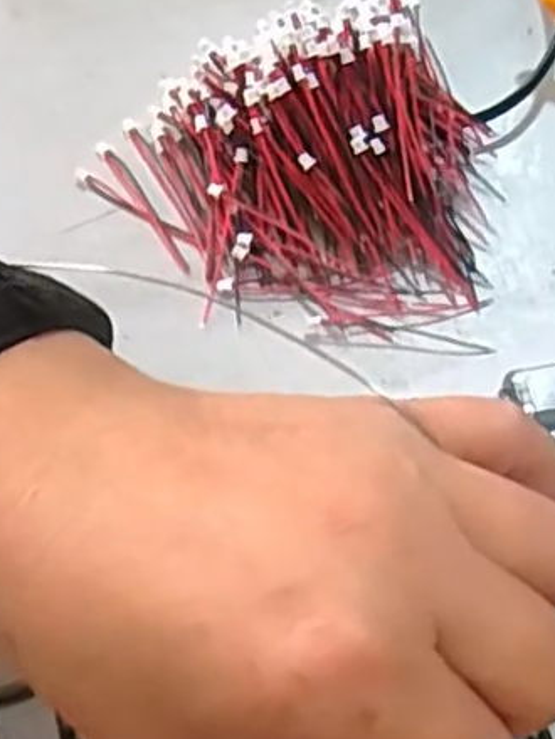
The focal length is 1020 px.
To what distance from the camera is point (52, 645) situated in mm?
178

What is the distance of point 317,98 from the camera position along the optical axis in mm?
320

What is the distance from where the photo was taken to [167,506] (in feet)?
0.586

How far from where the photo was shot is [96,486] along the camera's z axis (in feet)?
0.601

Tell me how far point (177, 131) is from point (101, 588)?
215mm

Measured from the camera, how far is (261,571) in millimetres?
166

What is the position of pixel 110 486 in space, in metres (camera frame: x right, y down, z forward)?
(-0.029, 0.021, 0.183)

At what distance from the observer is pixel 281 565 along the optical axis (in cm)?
16.6

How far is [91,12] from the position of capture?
0.383 metres

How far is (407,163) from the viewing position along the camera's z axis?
320 mm

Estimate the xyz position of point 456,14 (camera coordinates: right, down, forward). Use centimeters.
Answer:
(6.6, -13.0, 37.0)

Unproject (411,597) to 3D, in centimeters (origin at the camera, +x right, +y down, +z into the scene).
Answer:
(2.2, 3.7, 16.5)

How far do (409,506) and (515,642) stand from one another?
2.9 cm

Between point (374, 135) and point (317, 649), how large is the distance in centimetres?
19.8

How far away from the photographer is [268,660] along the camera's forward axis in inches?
6.26
